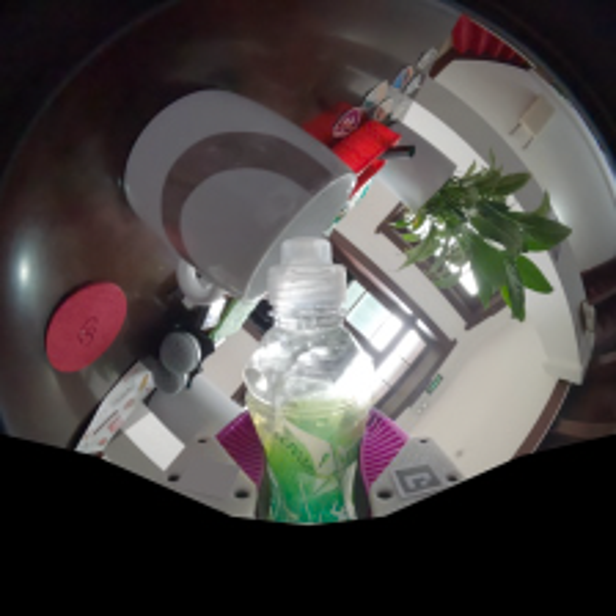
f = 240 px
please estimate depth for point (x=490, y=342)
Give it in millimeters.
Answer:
It's roughly 2871 mm from the lens.
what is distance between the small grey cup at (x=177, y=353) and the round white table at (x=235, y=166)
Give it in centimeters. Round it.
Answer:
It's about 24 cm.
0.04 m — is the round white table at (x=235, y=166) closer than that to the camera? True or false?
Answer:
False
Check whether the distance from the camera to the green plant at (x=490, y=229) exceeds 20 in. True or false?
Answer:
False
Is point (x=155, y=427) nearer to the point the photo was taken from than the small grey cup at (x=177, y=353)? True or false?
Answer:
False
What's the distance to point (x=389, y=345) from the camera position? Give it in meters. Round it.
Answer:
Point (x=389, y=345) sits about 3.62 m away.
